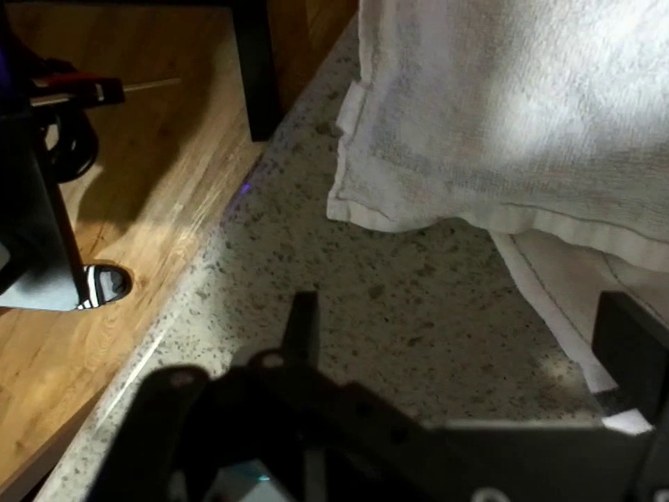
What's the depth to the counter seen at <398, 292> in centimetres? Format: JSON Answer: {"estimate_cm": 30.1}
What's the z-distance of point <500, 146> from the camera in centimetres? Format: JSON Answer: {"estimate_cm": 24.4}
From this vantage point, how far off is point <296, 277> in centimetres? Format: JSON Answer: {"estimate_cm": 31.4}
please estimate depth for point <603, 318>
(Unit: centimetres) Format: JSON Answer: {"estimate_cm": 15.1}
